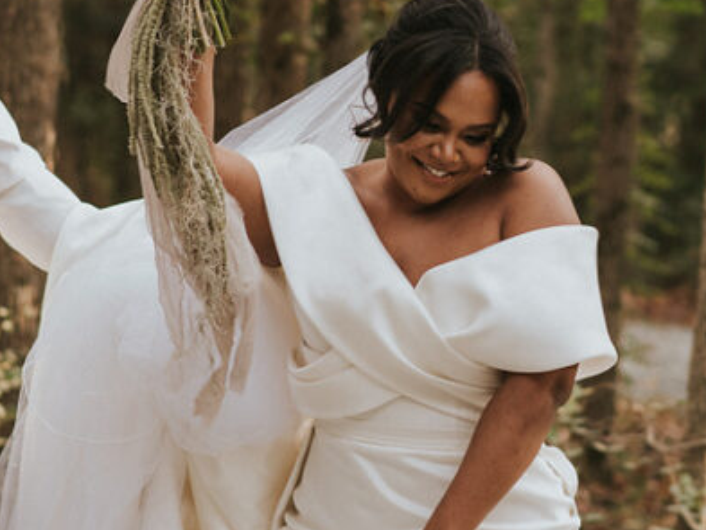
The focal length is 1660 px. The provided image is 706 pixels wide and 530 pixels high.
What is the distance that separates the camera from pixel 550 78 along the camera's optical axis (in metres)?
15.8

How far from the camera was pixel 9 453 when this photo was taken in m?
3.58

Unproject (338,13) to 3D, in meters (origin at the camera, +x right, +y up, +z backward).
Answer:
(-0.07, 1.19, -7.82)

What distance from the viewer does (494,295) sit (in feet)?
10.4

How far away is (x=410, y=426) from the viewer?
3.27 meters

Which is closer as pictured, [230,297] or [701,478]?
[230,297]

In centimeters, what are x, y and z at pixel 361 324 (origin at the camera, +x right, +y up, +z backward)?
(2, -11, -322)

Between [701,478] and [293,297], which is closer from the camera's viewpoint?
[293,297]

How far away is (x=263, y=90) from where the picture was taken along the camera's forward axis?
8.17 metres

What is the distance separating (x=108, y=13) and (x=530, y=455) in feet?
44.8

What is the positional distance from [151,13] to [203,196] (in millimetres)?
360

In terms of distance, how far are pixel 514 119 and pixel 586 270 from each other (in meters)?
0.33

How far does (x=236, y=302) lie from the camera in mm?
3264

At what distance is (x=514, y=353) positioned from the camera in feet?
10.4

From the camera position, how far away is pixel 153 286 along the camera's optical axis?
11.5 ft

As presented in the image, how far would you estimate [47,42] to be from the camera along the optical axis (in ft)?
20.9

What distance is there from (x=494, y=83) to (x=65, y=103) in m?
13.8

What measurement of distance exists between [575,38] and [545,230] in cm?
1642

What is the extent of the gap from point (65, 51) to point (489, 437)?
13.7 metres

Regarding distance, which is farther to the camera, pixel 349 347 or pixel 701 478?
pixel 701 478

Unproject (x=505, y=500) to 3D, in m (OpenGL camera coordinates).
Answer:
(0.30, -0.47, -3.32)
